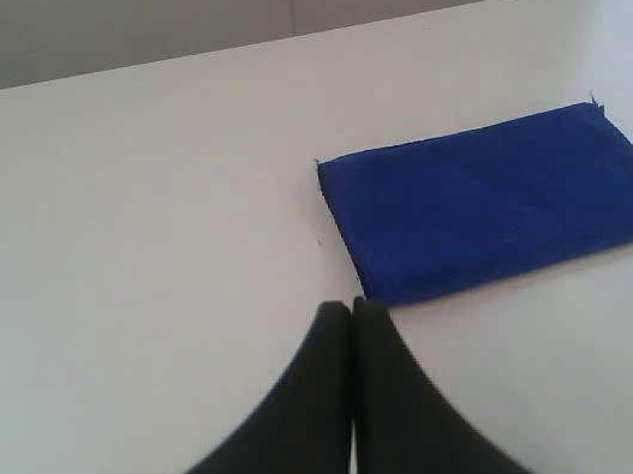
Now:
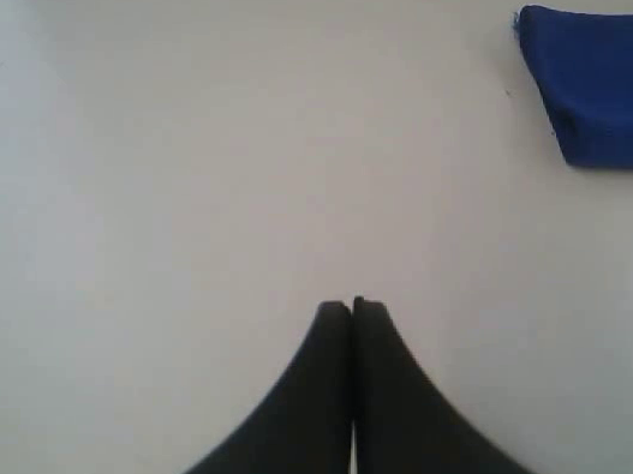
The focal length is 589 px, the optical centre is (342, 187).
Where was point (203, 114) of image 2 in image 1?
[61, 335]
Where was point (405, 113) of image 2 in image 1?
[239, 287]
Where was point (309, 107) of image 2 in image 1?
[156, 302]
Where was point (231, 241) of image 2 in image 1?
[112, 471]
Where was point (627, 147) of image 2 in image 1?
[409, 287]
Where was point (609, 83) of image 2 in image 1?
[391, 224]
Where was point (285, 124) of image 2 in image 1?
[138, 326]
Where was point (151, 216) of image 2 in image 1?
[36, 464]
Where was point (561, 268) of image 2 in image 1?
hidden
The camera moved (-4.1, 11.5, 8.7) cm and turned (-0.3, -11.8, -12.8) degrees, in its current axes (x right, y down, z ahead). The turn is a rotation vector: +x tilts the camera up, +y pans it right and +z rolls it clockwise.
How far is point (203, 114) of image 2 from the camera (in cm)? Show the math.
Match in image 1: (61, 335)
Lens distortion: small
Corrected for the turn = (61, 335) rotated by (0.3, 11.8, 12.8) degrees = (175, 273)
Disparity in y = 273 − 114 = 159 px
Pixels from centre = 273 − 187 = 86 px
Depth = (focal length × move down − pixels from centre × move ahead) ÷ disparity = (589 × 11.5 − 86 × 8.7) ÷ 159 = (6773.5 − 748.2) ÷ 159 = 6025.3 ÷ 159 = 37.9 cm
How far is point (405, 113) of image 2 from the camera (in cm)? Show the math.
Match in image 1: (239, 287)
Lens distortion: small
Corrected for the turn = (239, 287) rotated by (0.3, 11.8, 12.8) degrees = (342, 271)
Disparity in y = 271 − 113 = 158 px
Pixels from centre = 271 − 187 = 84 px
Depth = (focal length × move down − pixels from centre × move ahead) ÷ disparity = (589 × 11.5 − 84 × 8.7) ÷ 158 = (6773.5 − 730.8) ÷ 158 = 6042.7 ÷ 158 = 38.2 cm
